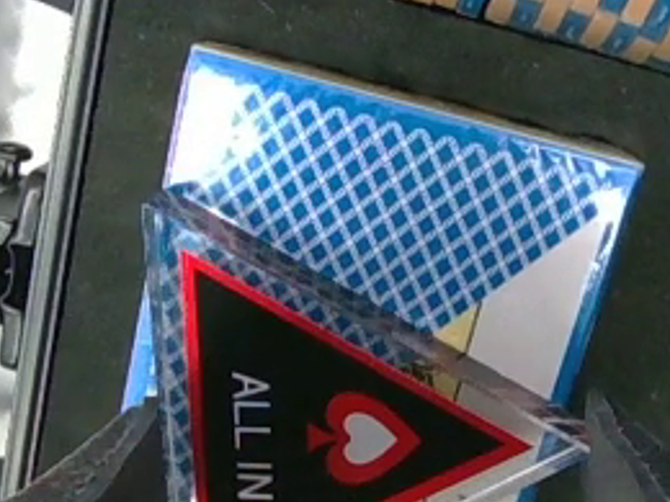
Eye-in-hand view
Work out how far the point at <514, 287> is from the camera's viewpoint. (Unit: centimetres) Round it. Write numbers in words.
fifteen centimetres

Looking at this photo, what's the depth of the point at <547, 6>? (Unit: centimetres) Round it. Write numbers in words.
thirteen centimetres

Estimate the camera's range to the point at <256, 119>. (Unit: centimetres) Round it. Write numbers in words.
fourteen centimetres

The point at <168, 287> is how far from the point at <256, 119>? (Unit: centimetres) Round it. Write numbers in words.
three centimetres

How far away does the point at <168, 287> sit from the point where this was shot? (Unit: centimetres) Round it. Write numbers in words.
fourteen centimetres

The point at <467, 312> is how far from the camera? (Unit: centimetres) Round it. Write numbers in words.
fifteen centimetres

